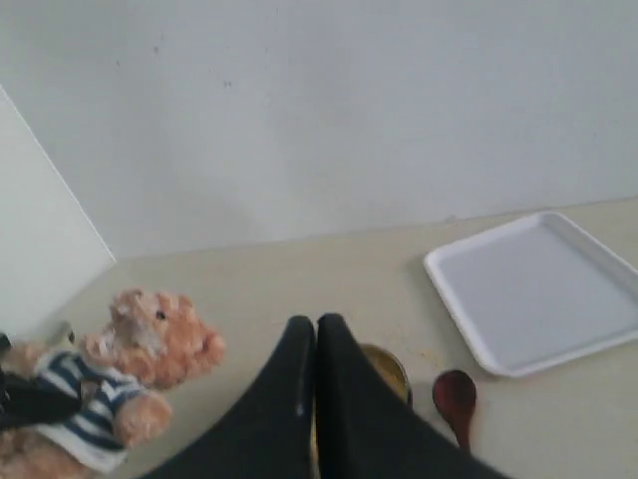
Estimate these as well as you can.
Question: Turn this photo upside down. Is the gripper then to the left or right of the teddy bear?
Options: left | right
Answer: left

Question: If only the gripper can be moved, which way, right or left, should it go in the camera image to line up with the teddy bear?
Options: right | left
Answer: left

